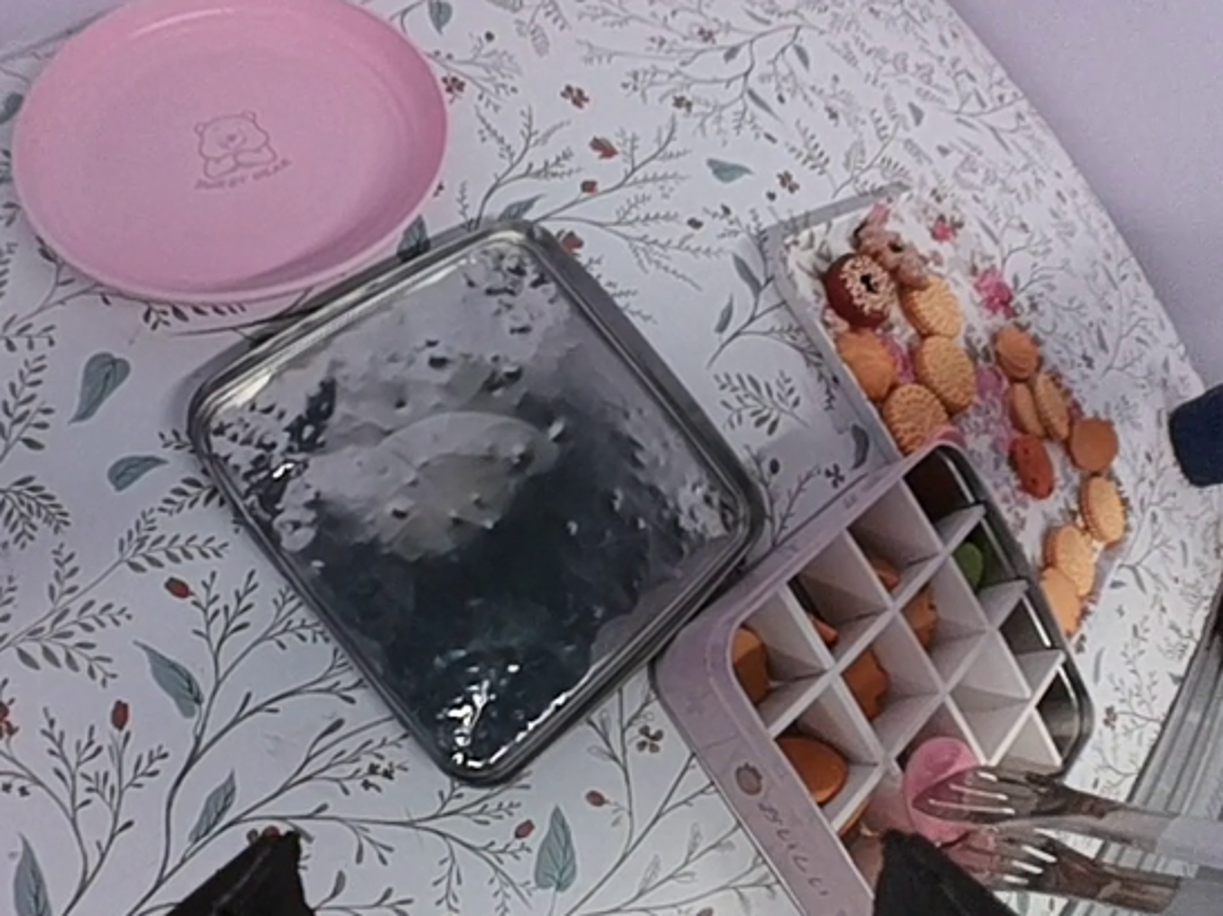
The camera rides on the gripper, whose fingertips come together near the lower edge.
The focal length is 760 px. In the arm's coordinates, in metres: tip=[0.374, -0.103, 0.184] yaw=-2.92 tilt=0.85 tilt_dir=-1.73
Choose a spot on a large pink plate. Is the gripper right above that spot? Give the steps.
Large pink plate: at (229, 142)
Spot straight below the gripper: (397, 793)
Error right in the picture ≈ -0.105 m
Error up in the picture ≈ 0.267 m
Picture right, in the arm's axes = (cos(yaw), sin(yaw)) = (cos(-2.92), sin(-2.92)) = (-0.976, -0.220)
Picture up, in the arm's axes = (-sin(yaw), cos(yaw)) = (0.220, -0.976)
Move = error right × picture right + error up × picture up = -0.105 × (-0.976, -0.220) + 0.267 × (0.220, -0.976) = (0.161, -0.237) m
Goal = tip + move = (0.374, -0.103) + (0.161, -0.237) = (0.535, -0.340) m
Length of the move = √(0.161² + (-0.237)²) = 0.287 m
Lined up (within 0.02 m)? 0.287 ≥ 0.02, so no
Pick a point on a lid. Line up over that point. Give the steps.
Lid: at (498, 496)
Spot straight below the gripper: (397, 793)
Error right in the picture ≈ 0.034 m
Error up in the picture ≈ 0.115 m
Picture right, in the arm's axes = (cos(yaw), sin(yaw)) = (cos(-2.92), sin(-2.92)) = (-0.976, -0.220)
Picture up, in the arm's axes = (-sin(yaw), cos(yaw)) = (0.220, -0.976)
Move = error right × picture right + error up × picture up = 0.034 × (-0.976, -0.220) + 0.115 × (0.220, -0.976) = (-0.008, -0.120) m
Goal = tip + move = (0.374, -0.103) + (-0.008, -0.120) = (0.366, -0.223) m
Length of the move = √((-0.008)² + (-0.120)²) = 0.120 m
Lined up already (within 0.02 m)? 0.120 ≥ 0.02, so no
